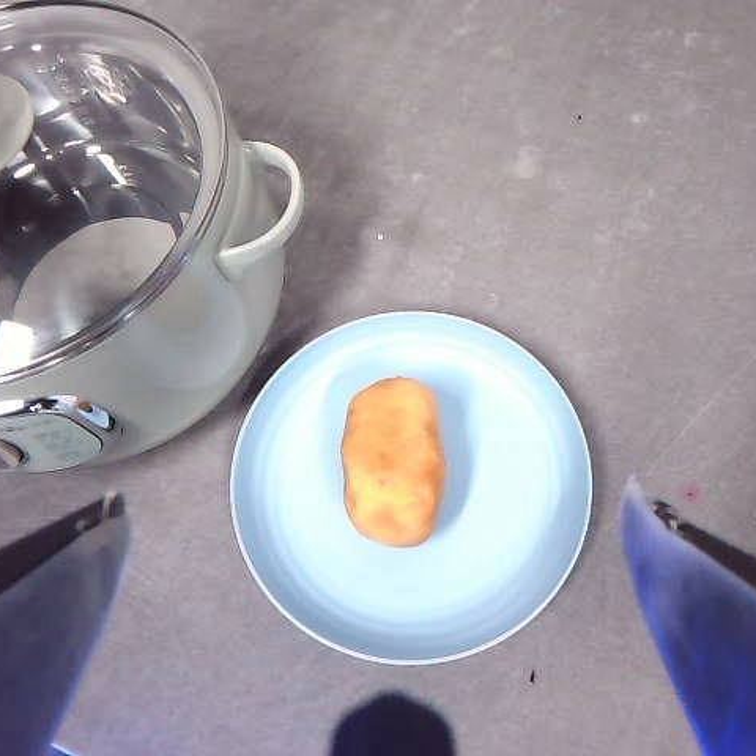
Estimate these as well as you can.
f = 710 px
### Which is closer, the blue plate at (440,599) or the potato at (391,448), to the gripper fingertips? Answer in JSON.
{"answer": "potato"}

